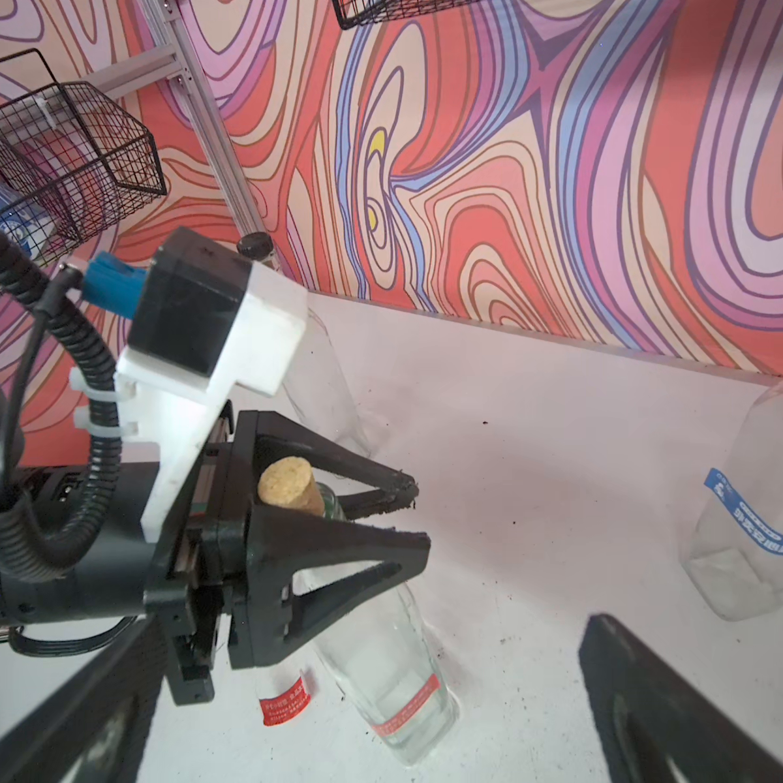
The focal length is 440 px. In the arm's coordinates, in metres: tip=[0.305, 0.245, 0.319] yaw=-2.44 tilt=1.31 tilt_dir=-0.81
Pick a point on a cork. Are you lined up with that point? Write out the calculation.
Cork: pixel (291, 484)
Where the gripper would land, going straight down: below the image
Error right in the image ≈ -0.044 m
Error up in the image ≈ 0.071 m
Image right, in the arm's axes = (cos(yaw), sin(yaw)) = (cos(-2.44), sin(-2.44)) = (-0.764, -0.645)
Image up, in the arm's axes = (-sin(yaw), cos(yaw)) = (0.645, -0.764)
Move = error right × image right + error up × image up = -0.044 × (-0.764, -0.645) + 0.071 × (0.645, -0.764) = (0.079, -0.026) m
Target = tip + move = (0.305, 0.245) + (0.079, -0.026) = (0.384, 0.219) m
Distance to move = √(0.079² + (-0.026)²) = 0.083 m
Lined up (within 0.02 m)? 0.083 ≥ 0.02, so no
